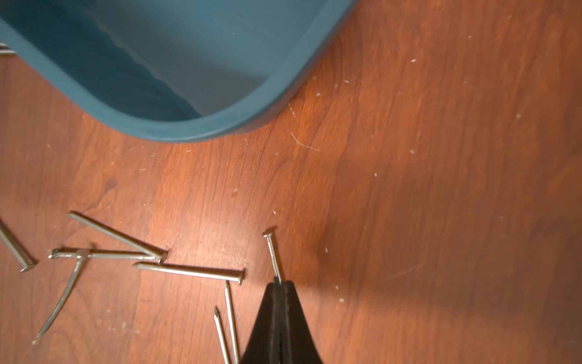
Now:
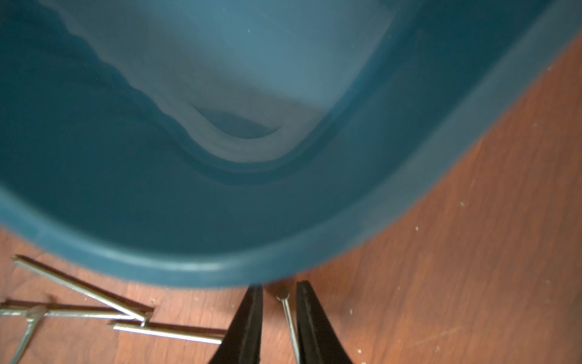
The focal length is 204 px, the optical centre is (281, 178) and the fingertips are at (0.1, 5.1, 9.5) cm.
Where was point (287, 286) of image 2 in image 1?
[271, 227]
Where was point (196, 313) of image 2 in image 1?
[201, 254]
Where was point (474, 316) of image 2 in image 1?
[437, 252]
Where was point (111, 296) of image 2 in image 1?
[136, 241]
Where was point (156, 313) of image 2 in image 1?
[170, 256]
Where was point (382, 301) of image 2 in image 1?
[352, 239]
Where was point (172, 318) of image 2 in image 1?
[181, 259]
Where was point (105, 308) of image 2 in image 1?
[131, 252]
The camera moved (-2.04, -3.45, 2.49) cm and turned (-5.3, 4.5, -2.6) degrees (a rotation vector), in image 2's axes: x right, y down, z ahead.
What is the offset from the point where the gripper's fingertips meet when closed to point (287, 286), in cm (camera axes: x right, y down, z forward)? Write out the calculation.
Same point in image 1: (271, 227)
Lens distortion: small
With the camera's turn undone = (271, 227) rotated by (5.3, -4.5, 2.6) degrees = (253, 207)
Parallax in y = 207 - 286 = -79 px
Pixels from centre = 207 - 178 = 29 px
Depth = (focal length × move down - pixels from centre × move ahead) / parallax = (204 × (-3.45) - 29 × 2.49) / (-79) = (-703.8 - 72.21) / (-79) = -776.01 / (-79) = 9.8 cm
Right of the camera ≈ 0.3 cm
Down from the camera ≈ 4.8 cm
From the fingertips = (right, down, depth) - fingertips = (0.3, 4.8, 9.8) - (0.1, 5.1, 9.5) = (0.2, -0.3, 0.3) cm
Between the fingers? yes
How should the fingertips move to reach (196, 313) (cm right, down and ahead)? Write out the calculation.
Same point in image 1: (201, 254)
Lens distortion: small
With the camera's turn undone = (201, 254) rotated by (5.3, -4.5, 2.6) degrees = (182, 231)
Parallax in y = 231 - 313 = -82 px
Pixels from centre = 231 - 178 = 53 px
Depth = (focal length × move down - pixels from centre × move ahead) / parallax = (204 × (-3.45) - 53 × 2.49) / (-82) = (-703.8 - 131.97) / (-82) = -835.77 / (-82) = 10.2 cm
Right of the camera ≈ -4.2 cm
Down from the camera ≈ 6.3 cm
From the fingertips = (right, down, depth) - fingertips = (-4.2, 6.3, 10.2) - (0.1, 5.1, 9.5) = (-4.3, 1.2, 0.7) cm
Between the fingers? maybe
